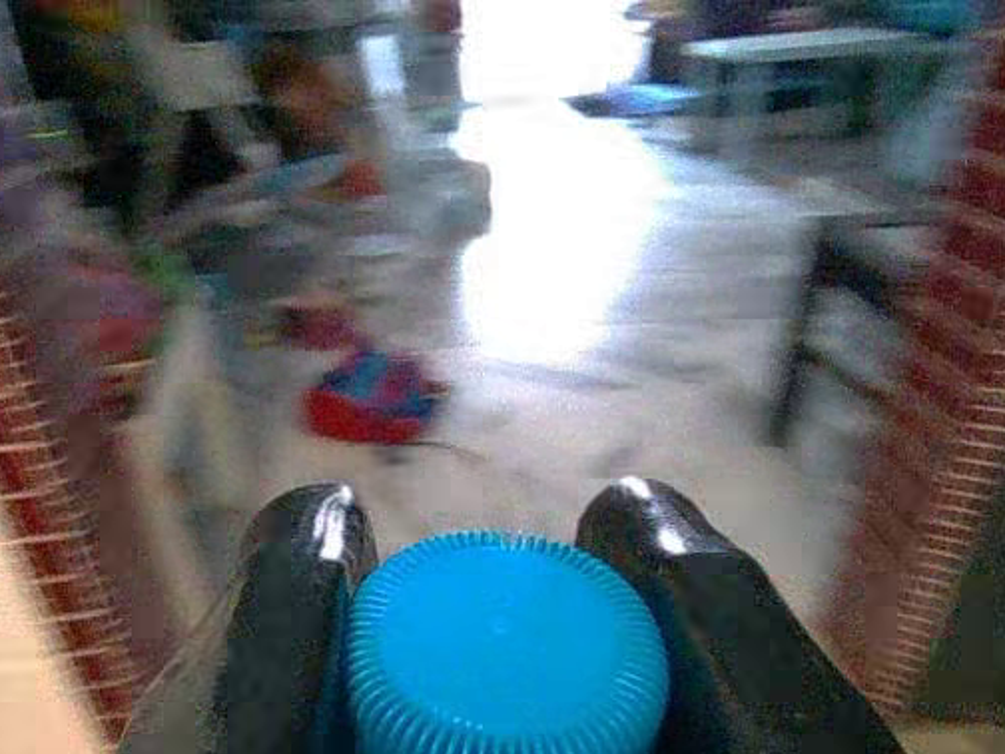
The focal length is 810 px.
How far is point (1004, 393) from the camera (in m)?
0.658
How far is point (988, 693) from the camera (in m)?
0.840
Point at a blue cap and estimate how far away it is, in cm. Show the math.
Position in the image: (509, 663)
Edges: (351, 706), (665, 706)
Size in the image = 665 − 351 = 314 px
True size ≈ 2.6 cm
Distance from the camera = focal length × true size / size in the image = 810 × 2.6 / 314 = 6.7 cm
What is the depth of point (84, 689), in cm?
77.1
